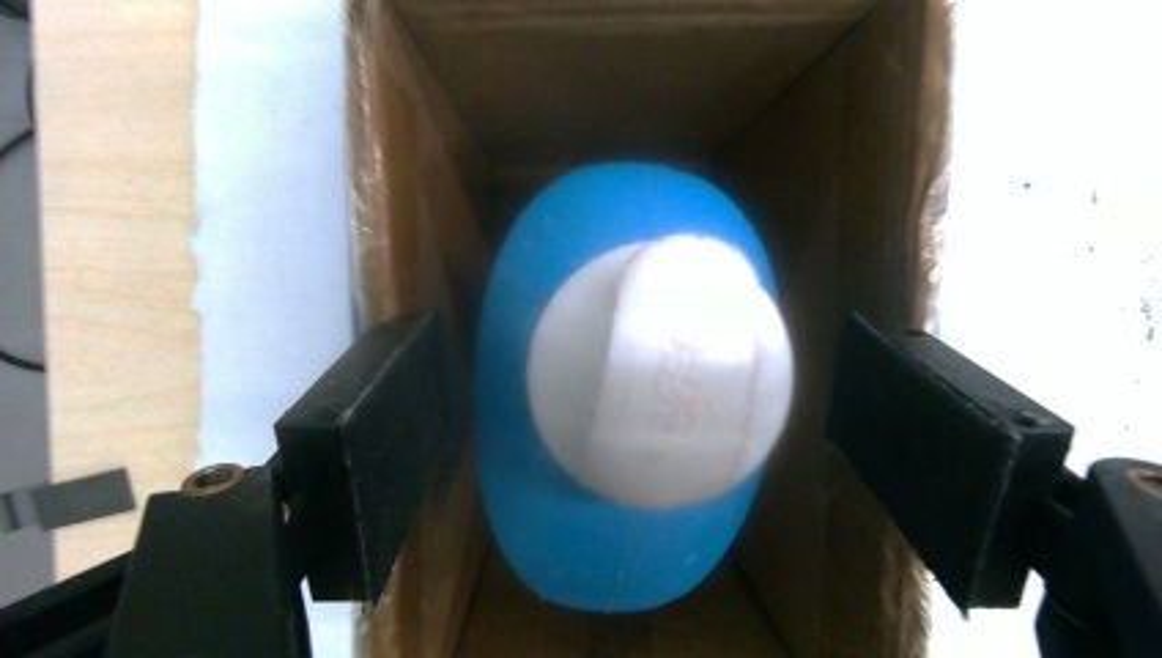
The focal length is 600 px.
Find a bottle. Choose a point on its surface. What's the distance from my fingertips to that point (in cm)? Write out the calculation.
Where the fingertips would meet: pixel (632, 368), depth ≈ 11.4 cm
Bottle: pixel (604, 546), depth ≈ 8.3 cm
Forward = object depth - fingertip depth = 8.3 - 11.4 = -3.1 cm
Right of the fingertips ≈ -0.6 cm
Down from the fingertips ≈ 2.3 cm
Straight-line distance = √(forward² + right² + down²) = √((-3.1)² + (-0.6)² + 2.3²) = 3.9 cm
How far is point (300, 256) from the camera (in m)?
0.267
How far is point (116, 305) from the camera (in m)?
0.283
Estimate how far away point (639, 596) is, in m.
0.102
